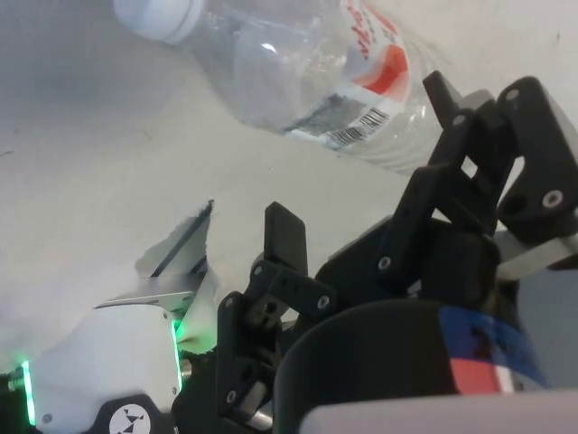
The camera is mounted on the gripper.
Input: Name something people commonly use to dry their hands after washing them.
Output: A towel.
Input: Is the spot at 379,171 more distant from the camera than 10 in? Write 1 for yes and 0 for no.
Output: 1
Input: How much farther off is the spot at 378,157 than the bottle at pixel 307,72, in inches? Number only.
Output: 3.0
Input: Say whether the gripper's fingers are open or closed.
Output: The gripper's fingers are open.
Input: how about the spot at 411,116, is it farther than 5 in from the camera
Write 1 for yes and 0 for no.
Output: 1
Input: The spot at 489,39 is how far from the camera, in inches? Number only.
Output: 13.0
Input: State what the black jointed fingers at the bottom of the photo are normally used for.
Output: Gripping and picking up objects.
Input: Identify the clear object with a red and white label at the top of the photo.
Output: It is a plastic bottle.
